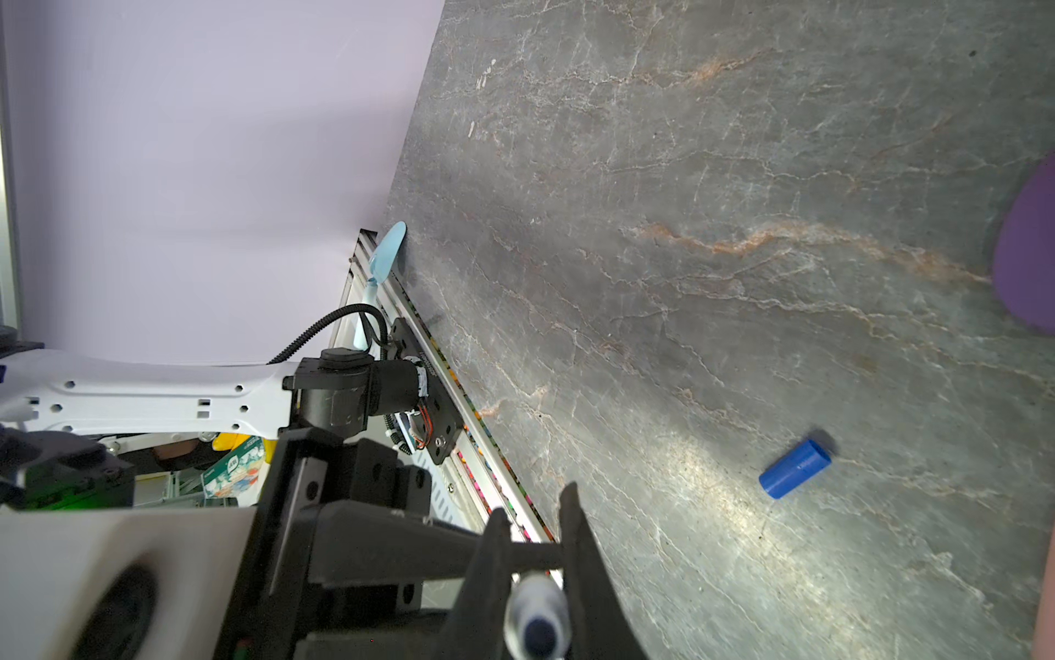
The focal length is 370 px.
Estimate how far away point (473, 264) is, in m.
0.417
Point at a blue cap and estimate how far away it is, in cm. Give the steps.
Pixel: (808, 459)
Edges: (764, 489), (822, 448)
Span in pixels = sqrt((822 - 764)^2 + (489 - 448)^2) = 71 px
Physical span: about 3.6 cm
Depth = focal length * physical span / span in pixels = 370 * 3.6 / 71 = 18.8 cm
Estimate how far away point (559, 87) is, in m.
0.337
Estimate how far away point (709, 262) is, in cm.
23.8
